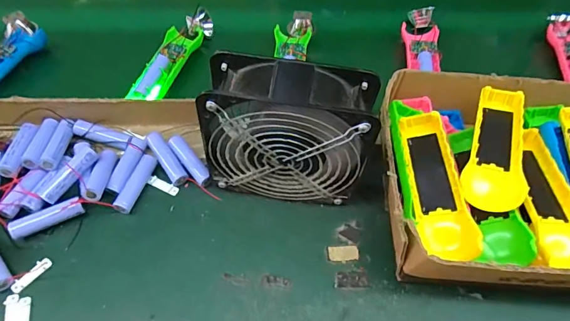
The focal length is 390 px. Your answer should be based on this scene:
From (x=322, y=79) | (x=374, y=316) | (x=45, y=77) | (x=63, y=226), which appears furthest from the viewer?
(x=45, y=77)

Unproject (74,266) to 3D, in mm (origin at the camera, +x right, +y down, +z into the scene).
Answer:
(-203, 102, 377)

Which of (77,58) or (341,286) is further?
(77,58)

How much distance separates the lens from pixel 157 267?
38.1cm

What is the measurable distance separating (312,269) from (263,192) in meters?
0.09

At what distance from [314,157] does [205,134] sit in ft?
0.32

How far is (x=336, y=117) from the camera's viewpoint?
308mm

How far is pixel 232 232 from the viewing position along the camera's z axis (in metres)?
0.40

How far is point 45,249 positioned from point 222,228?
173 mm

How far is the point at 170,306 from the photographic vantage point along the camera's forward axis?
35.9 cm

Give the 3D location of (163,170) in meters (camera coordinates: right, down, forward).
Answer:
(-0.136, 0.012, 0.436)

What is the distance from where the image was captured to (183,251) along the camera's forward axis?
15.33 inches

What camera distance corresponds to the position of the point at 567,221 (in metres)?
0.34

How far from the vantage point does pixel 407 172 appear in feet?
1.24

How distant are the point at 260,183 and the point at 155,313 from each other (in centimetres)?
15.4

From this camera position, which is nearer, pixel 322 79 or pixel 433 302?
pixel 322 79

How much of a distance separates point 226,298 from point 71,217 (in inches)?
6.96

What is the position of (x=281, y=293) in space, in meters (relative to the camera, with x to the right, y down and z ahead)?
(-0.003, 0.125, 0.368)

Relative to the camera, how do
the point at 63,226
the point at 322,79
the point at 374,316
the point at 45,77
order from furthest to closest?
the point at 45,77 > the point at 63,226 > the point at 374,316 > the point at 322,79

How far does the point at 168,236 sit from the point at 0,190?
17.4cm

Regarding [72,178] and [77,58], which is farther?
[77,58]

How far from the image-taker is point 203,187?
0.42m

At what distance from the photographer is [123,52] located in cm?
66.7
